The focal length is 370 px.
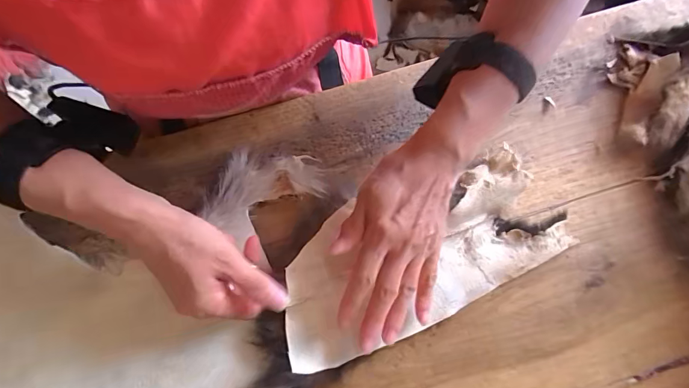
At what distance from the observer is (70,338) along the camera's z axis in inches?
13.37

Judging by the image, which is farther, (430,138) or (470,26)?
(470,26)

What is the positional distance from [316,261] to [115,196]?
0.173 metres

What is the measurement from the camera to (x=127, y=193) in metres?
0.286

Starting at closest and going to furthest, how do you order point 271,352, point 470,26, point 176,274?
1. point 176,274
2. point 271,352
3. point 470,26

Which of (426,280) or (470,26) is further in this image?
(470,26)

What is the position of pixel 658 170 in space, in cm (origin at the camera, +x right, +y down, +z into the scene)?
(33.4, -2.5, 38.7)

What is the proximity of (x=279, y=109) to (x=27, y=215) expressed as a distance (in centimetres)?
27.6

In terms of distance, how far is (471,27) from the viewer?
1.413m

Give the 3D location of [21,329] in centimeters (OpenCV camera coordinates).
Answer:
(-29.5, 12.4, 34.1)

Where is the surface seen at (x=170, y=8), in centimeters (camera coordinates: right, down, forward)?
(-9.6, -10.2, 20.4)

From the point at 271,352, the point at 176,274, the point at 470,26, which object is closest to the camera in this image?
the point at 176,274

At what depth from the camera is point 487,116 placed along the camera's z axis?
0.305m

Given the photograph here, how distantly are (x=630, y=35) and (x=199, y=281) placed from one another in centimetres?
55.4

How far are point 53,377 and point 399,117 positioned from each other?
41.7cm

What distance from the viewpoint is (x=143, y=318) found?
34.3cm

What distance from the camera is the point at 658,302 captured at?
0.357m

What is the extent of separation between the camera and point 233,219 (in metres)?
0.366

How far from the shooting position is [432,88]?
14.01 inches

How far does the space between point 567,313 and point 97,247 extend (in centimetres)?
46.7

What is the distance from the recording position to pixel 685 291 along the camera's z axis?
359mm

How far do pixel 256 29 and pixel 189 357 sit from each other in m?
0.284

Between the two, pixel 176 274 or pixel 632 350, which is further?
pixel 632 350
